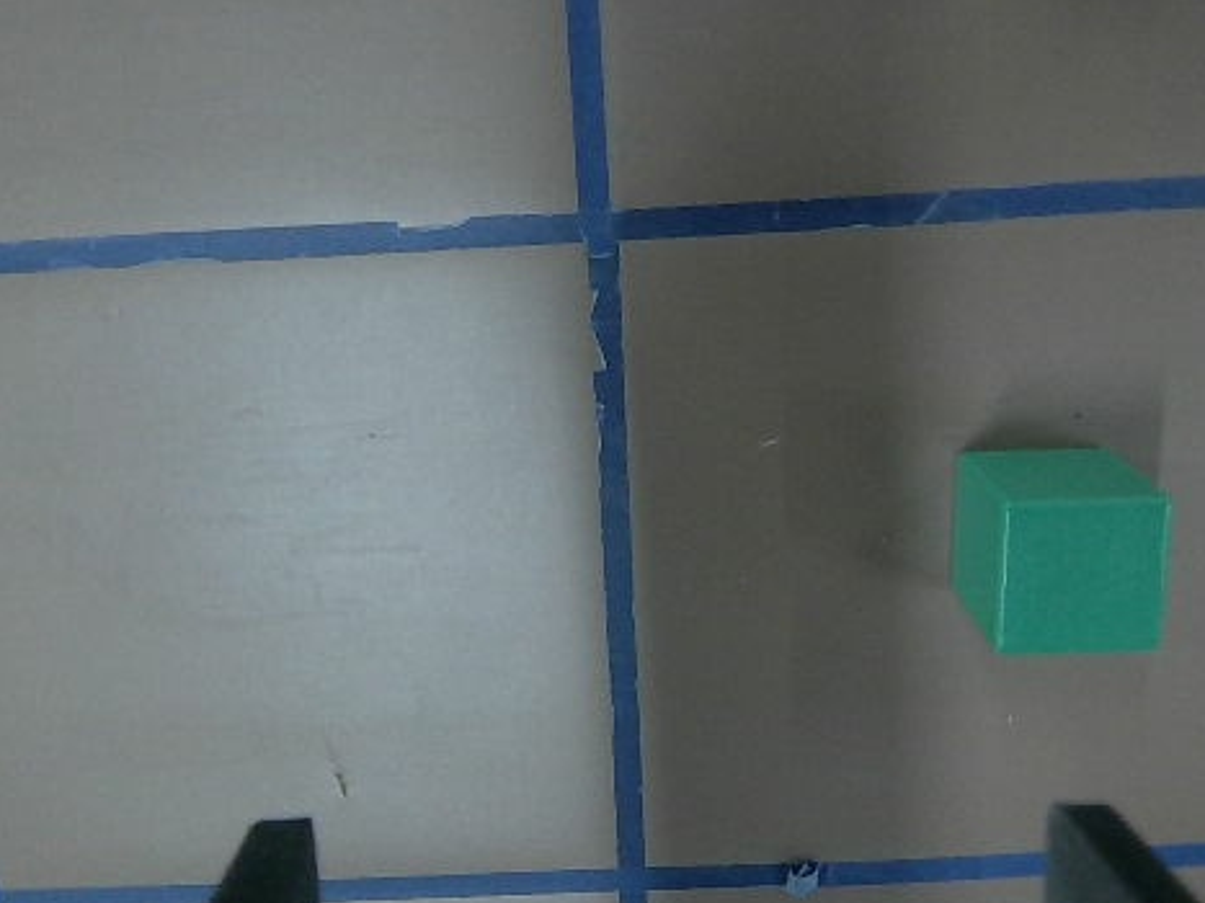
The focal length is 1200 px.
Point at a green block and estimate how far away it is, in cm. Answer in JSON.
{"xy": [1056, 532], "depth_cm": 34.7}
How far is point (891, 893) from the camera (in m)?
0.439
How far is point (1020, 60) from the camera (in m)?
0.359
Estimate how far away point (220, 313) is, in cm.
38.4
